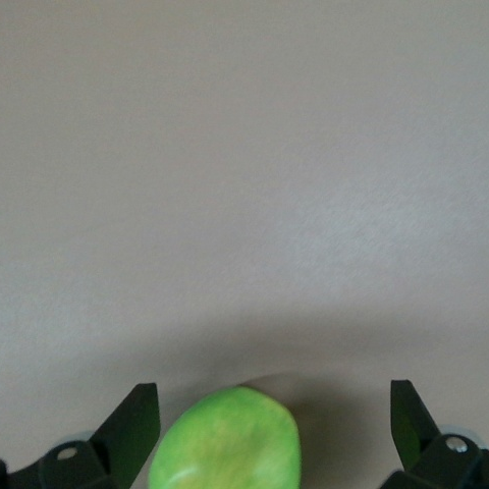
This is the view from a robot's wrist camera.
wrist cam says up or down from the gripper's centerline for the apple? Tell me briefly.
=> Down from the camera's view.
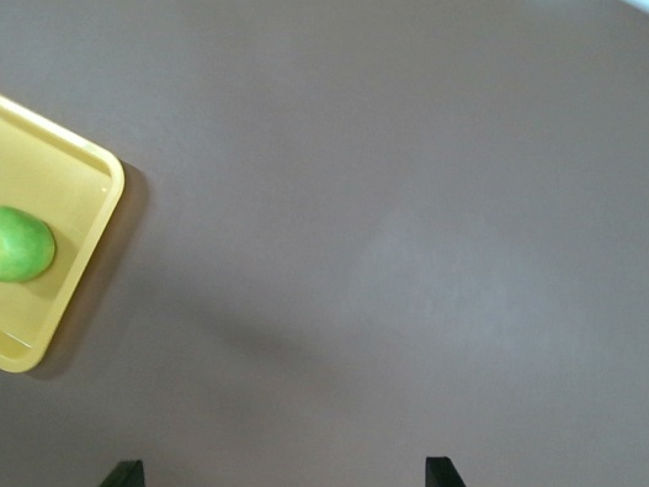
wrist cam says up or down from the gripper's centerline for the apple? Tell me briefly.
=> Up from the camera's view.
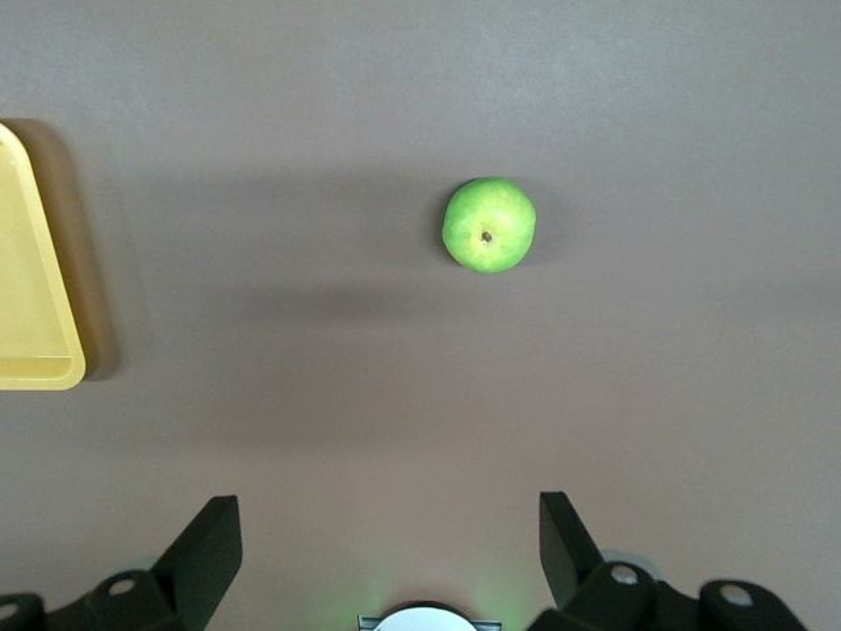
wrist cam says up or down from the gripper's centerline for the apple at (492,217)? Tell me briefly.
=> Up from the camera's view.
